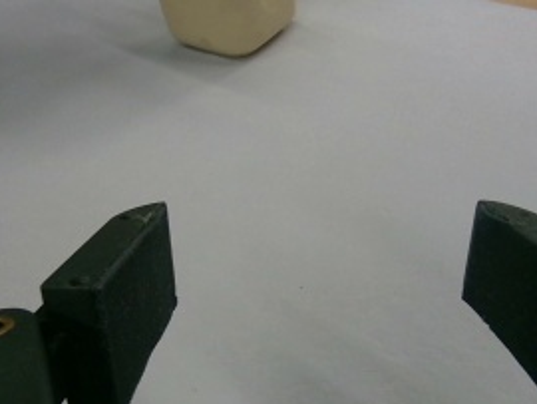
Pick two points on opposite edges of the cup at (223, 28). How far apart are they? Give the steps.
True size ≈ 8.6 cm
Edges: (170, 28), (285, 28)
Apparent size = 285 - 170 = 115 px
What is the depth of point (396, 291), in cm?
18.2
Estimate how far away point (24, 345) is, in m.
0.065
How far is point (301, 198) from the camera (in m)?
0.222
